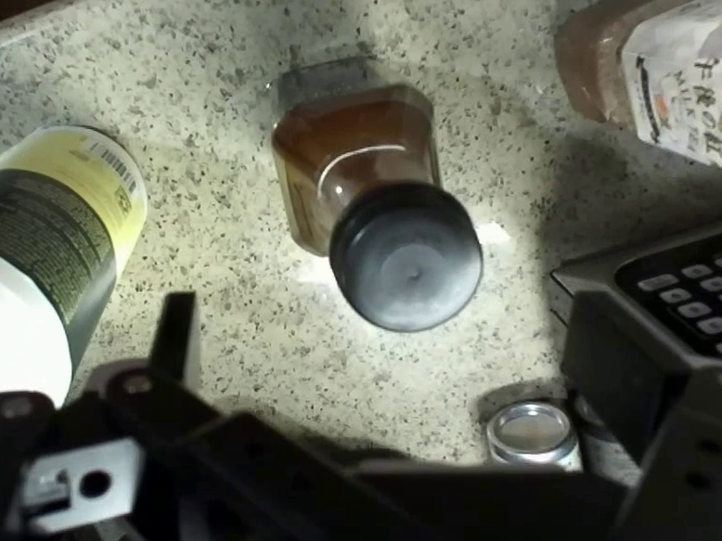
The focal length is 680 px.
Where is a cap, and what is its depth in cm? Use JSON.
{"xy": [406, 254], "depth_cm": 19.0}
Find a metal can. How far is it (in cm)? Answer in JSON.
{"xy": [530, 426], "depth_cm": 43.0}
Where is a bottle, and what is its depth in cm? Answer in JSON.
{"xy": [712, 71], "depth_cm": 23.7}
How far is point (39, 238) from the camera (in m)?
0.24
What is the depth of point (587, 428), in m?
0.42
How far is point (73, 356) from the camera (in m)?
0.23
